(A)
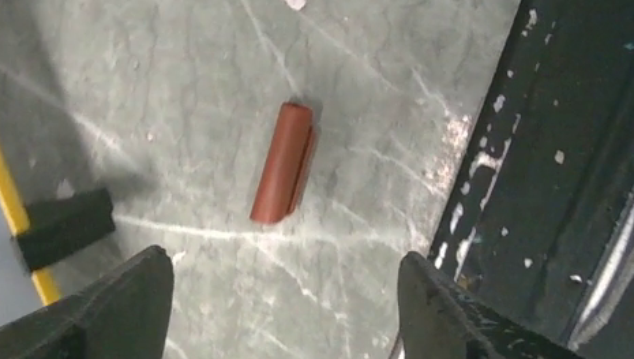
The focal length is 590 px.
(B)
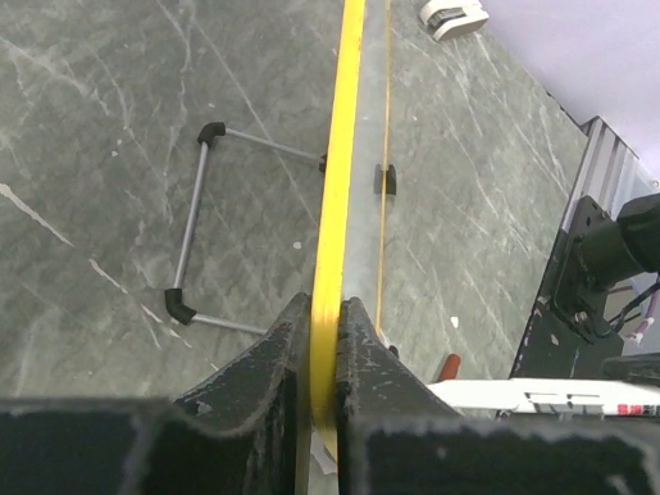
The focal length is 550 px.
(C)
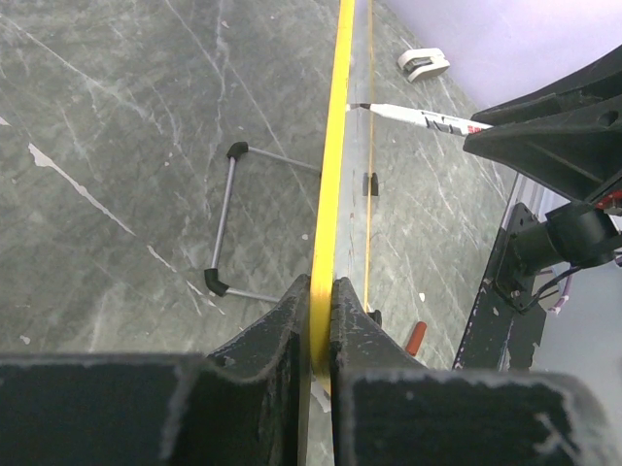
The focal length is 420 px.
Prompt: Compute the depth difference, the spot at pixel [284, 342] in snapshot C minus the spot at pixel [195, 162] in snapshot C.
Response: -31 centimetres, approximately.

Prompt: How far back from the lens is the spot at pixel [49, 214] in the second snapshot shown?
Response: I'd say 34 centimetres.

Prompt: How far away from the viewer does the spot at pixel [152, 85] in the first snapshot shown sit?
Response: Somewhere near 20 centimetres.

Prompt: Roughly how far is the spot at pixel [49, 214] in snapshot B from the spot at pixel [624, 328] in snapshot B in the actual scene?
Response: ~59 centimetres

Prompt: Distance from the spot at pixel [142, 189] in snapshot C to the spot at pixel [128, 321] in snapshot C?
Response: 11 centimetres

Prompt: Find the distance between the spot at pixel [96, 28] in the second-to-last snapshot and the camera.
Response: 42 centimetres, roughly.

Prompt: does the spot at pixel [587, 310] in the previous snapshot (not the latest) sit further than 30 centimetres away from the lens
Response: Yes.

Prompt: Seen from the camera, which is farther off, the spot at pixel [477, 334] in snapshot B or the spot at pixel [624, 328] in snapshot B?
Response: The spot at pixel [624, 328] in snapshot B, I'd say.

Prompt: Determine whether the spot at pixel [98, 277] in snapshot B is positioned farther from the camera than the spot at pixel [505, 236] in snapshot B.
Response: No.

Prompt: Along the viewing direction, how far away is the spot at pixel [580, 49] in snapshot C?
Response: It's roughly 64 centimetres from the lens.

